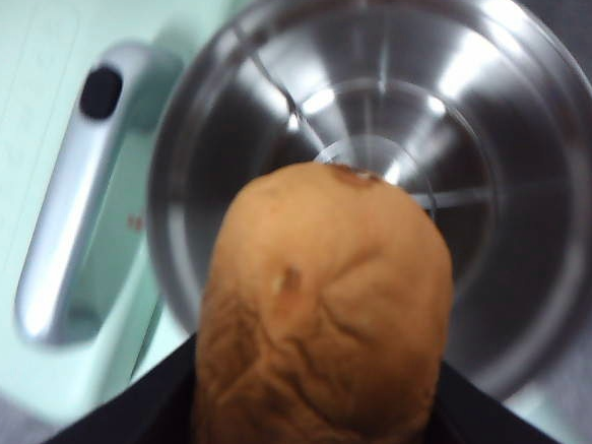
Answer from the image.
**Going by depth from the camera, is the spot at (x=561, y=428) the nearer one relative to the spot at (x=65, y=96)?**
nope

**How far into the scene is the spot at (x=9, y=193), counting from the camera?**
232 millimetres

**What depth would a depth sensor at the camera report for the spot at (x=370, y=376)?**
71 millimetres

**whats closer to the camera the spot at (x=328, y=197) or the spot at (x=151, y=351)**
the spot at (x=328, y=197)

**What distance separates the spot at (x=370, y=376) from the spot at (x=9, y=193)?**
228 millimetres

